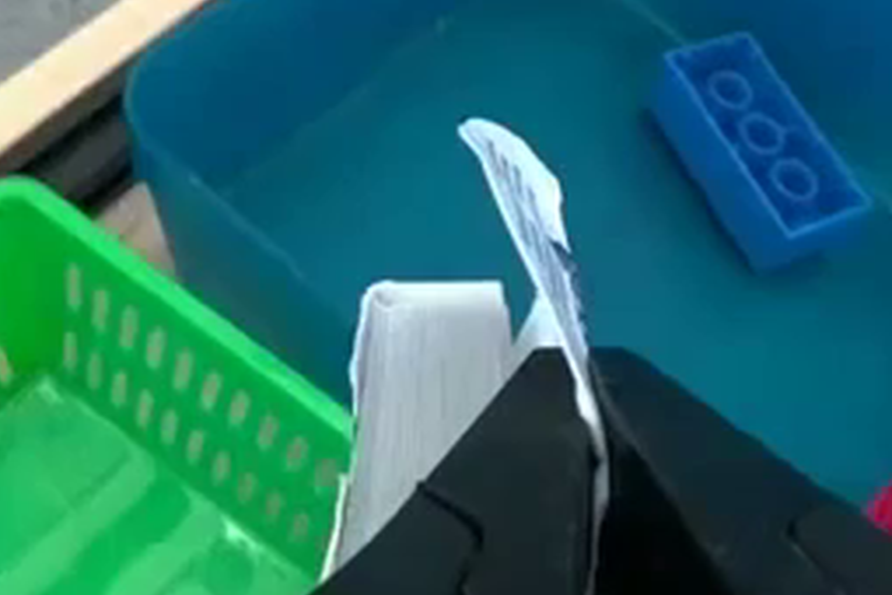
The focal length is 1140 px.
If I flick the green basket at column 19, row 453 sideways toward whichever left-or-right border of the image is closest, does it go left or right?
Answer: Left
In which direction, left or right, would the blue brick at column 788, row 204 travel across the frame if it were taken away from the middle?
Answer: Right
Should a centred tool travel away from or towards the left side of the frame to grab the blue brick at column 788, row 204?
Answer: Away from
